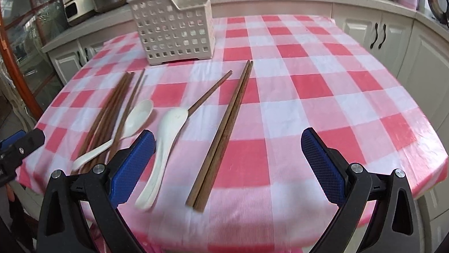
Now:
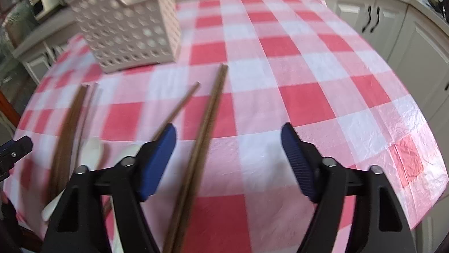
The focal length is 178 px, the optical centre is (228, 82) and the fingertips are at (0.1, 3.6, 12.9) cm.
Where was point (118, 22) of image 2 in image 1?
[171, 22]
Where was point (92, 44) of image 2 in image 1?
[145, 39]
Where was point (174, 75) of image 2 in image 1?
[211, 66]
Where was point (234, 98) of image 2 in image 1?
[257, 80]
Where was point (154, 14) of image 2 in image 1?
[201, 19]
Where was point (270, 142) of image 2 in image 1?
[284, 106]
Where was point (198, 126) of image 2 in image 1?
[231, 96]
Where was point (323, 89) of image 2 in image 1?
[323, 77]
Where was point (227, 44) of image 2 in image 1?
[252, 48]
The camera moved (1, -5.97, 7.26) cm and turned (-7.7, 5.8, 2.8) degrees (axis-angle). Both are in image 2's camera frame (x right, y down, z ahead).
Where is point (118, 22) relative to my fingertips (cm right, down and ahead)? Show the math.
Same point in image 1: (171, 22)
Lens distortion: too large to triangulate
Estimated depth ≈ 19.8 cm
Right of the camera ≈ -14.9 cm
Down from the camera ≈ -8.2 cm
From the fingertips = (right, down, depth) − fingertips = (-14.9, -8.2, 19.8) − (0.1, 3.6, 12.9) = (-15.0, -11.8, 6.9) cm
Is that point where the fingertips would close? no
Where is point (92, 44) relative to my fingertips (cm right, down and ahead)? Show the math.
Same point in image 1: (145, 39)
Lens distortion: too large to triangulate
Estimated depth ≈ 21.5 cm
Right of the camera ≈ -21.4 cm
Down from the camera ≈ -5.9 cm
From the fingertips = (right, down, depth) − fingertips = (-21.4, -5.9, 21.5) − (0.1, 3.6, 12.9) = (-21.5, -9.5, 8.6) cm
Is that point where the fingertips would close? no
